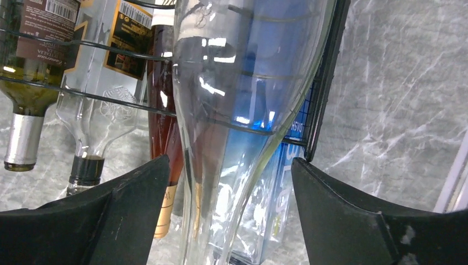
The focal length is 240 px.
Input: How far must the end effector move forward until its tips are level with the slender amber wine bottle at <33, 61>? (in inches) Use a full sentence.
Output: Looking down the gripper's axis, the fingertips are behind the slender amber wine bottle at <33, 61> by 5.5 in.
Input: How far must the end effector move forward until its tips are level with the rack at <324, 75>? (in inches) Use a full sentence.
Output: Looking down the gripper's axis, the fingertips are behind the rack at <324, 75> by 0.9 in.
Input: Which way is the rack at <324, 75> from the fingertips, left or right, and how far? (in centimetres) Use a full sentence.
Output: The lateral shift required before the jaws line up with the rack at <324, 75> is 5.2 cm to the right.
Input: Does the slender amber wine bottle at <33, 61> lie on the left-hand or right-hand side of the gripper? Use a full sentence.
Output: Relative to the end effector, the slender amber wine bottle at <33, 61> falls on the left.
